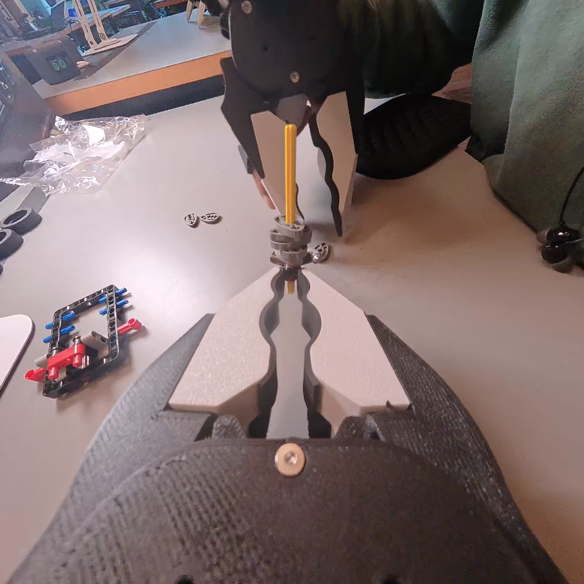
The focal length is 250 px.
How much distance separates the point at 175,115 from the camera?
51.2cm

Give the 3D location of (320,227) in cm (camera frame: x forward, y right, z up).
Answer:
(24.7, 2.9, 6.5)

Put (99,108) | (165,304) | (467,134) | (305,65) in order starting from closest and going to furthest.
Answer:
(305,65) → (165,304) → (467,134) → (99,108)

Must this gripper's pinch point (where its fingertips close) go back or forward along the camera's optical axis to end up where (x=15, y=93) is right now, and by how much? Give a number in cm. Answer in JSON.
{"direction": "forward", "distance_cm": 26.9}

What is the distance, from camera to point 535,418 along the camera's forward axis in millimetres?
133

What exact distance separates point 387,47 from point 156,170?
344 mm

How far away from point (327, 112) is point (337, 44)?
3.6 cm

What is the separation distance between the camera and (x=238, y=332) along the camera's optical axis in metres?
0.087

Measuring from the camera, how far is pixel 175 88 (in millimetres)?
531

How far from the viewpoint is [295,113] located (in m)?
0.185

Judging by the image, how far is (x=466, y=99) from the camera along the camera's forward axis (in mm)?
345

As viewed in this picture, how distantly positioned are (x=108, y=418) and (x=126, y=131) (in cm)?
57.1

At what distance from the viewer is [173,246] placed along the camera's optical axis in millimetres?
267

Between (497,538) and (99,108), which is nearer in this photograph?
(497,538)

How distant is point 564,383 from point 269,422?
17.2 cm

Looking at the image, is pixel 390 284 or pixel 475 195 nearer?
pixel 390 284

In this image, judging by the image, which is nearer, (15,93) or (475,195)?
(475,195)

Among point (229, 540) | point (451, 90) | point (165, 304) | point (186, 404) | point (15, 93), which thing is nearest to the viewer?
point (229, 540)

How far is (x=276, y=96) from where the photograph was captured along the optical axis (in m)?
0.168

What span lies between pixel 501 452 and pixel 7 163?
2.348 feet

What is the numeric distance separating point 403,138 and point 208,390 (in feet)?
1.084

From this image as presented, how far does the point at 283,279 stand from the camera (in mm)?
129

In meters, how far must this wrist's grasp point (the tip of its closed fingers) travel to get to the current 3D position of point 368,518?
0.123

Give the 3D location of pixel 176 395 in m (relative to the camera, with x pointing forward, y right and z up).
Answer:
(0.066, -0.031, -0.028)

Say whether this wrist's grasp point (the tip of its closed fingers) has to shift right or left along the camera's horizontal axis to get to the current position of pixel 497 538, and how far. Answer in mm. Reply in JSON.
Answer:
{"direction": "right", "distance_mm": 34}

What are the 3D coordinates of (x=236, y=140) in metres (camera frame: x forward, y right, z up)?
(0.397, -0.090, 0.246)

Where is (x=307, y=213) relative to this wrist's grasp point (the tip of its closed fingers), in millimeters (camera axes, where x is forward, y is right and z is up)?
(111, 17, 71)
